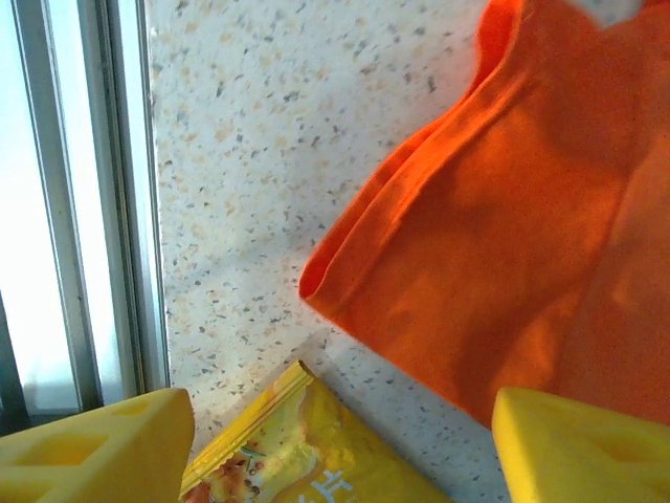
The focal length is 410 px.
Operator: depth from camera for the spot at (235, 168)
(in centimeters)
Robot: 14.6 cm or so.
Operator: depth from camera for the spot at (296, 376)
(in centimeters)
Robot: 15.8 cm or so.
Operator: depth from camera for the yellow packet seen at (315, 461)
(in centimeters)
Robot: 17.1 cm or so.
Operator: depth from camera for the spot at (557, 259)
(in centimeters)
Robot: 16.6 cm or so.
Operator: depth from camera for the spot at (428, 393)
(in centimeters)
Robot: 19.0 cm or so.
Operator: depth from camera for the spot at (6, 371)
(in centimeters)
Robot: 16.0 cm or so.
